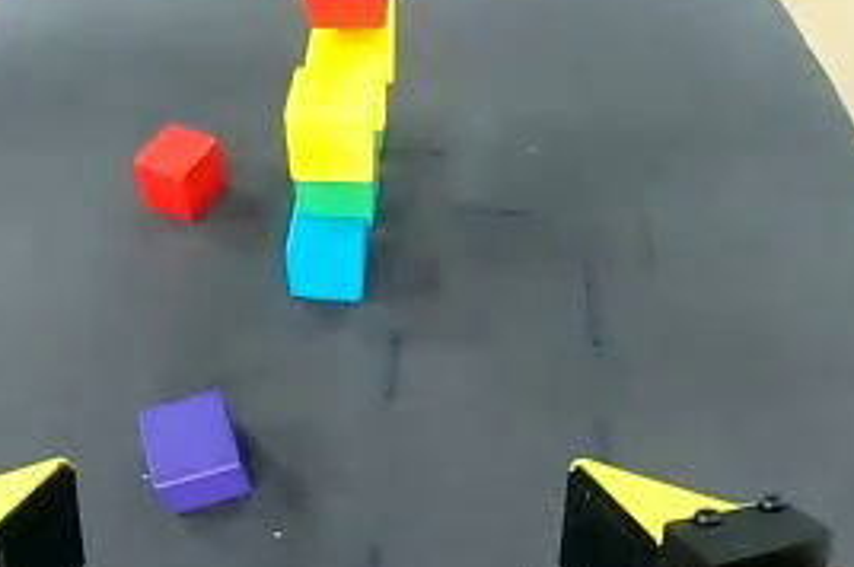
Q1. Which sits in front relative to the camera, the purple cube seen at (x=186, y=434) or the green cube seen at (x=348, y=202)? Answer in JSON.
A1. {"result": "purple cube"}

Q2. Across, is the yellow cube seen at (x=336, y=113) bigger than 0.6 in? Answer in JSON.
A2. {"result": true}

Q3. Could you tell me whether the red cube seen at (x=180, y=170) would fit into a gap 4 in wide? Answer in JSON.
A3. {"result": true}

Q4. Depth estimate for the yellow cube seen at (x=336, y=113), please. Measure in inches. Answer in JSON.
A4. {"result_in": 8.9}

